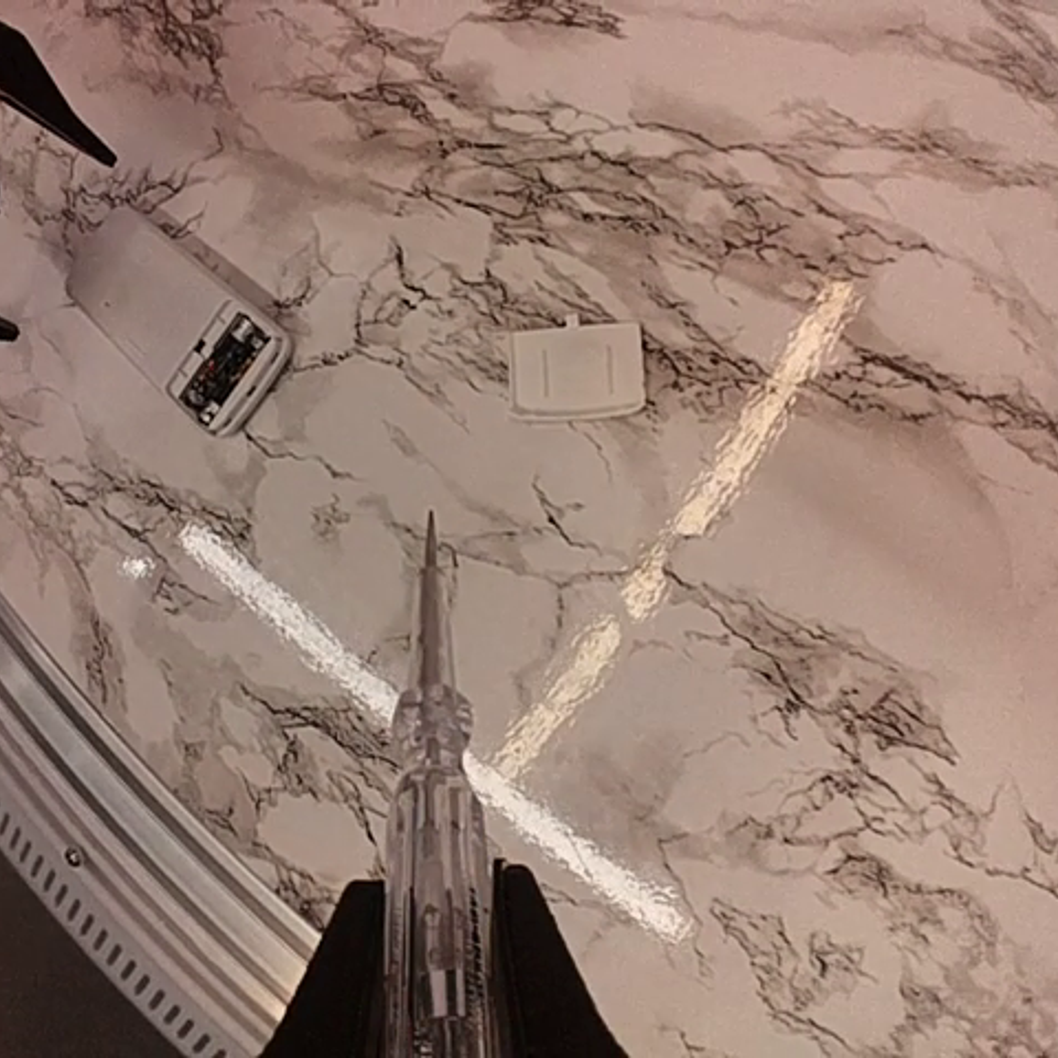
**Question:** Not the length, the width: how wide is the small white squarish battery cover located at (569, 373), in centimeters? A rough figure will do.
**Answer:** 5

